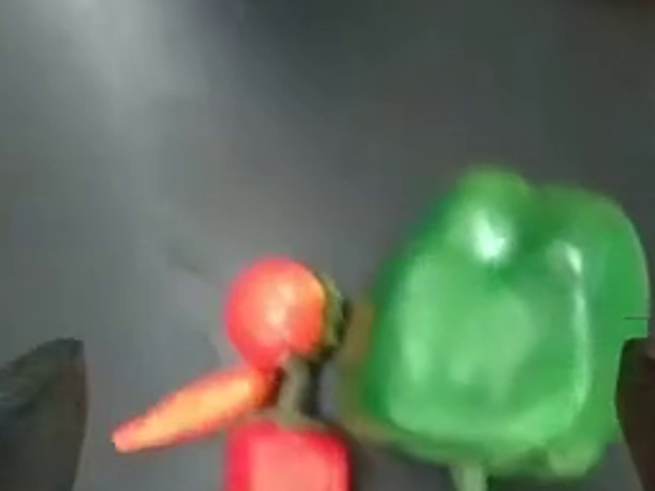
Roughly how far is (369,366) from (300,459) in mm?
44

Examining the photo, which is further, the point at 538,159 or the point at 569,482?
the point at 538,159

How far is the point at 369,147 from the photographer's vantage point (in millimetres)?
279

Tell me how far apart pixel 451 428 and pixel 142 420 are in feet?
0.385

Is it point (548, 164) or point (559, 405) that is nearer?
point (559, 405)

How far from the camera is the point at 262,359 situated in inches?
9.81

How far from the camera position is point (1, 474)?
80mm

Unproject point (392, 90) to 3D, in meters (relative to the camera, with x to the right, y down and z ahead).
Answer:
(0.022, -0.052, 0.283)

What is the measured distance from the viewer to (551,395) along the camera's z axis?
189 mm

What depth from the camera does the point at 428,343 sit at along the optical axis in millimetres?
195

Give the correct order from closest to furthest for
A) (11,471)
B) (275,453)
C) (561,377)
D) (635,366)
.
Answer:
1. (11,471)
2. (635,366)
3. (561,377)
4. (275,453)

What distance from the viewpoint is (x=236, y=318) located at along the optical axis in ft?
0.824

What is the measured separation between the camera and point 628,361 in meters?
0.110

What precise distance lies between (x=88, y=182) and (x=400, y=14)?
123 millimetres

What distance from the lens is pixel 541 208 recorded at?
208 millimetres

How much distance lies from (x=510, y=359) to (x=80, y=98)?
0.610ft

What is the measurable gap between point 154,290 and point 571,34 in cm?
16.3

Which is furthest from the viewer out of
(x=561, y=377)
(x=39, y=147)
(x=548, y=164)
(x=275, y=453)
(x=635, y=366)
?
(x=39, y=147)

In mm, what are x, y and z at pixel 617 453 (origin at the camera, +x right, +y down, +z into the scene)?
(86, 62, 251)

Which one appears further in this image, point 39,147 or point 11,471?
point 39,147

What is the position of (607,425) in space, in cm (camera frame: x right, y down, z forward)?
(6.5, 4.2, 19.6)

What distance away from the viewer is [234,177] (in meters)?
0.283

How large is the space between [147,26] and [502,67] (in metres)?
0.126
